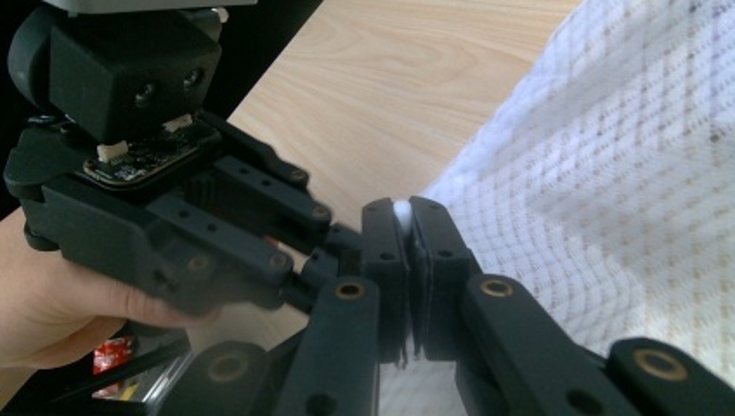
Is it more than 20 cm from the camera to pixel x=189, y=117? nope
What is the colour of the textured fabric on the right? White.
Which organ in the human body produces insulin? The pancreas.
Tell me the distance from the camera to the spot seen at x=607, y=191. 13.6 cm
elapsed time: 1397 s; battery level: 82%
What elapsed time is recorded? 1397 s.
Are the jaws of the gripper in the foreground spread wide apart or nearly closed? Nearly closed.
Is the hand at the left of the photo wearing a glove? No, the hand is bare.
I'd like the distance from the camera to pixel x=435, y=271. 8.7 cm
